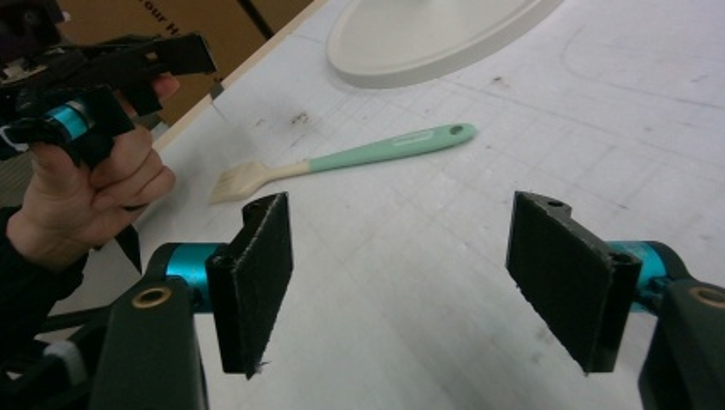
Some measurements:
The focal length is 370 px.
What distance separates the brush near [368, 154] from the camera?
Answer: Estimated at 8.8in.
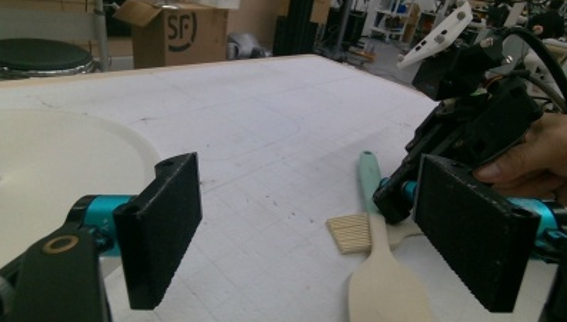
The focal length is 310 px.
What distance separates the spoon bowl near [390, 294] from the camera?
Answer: Estimated at 7.1in.
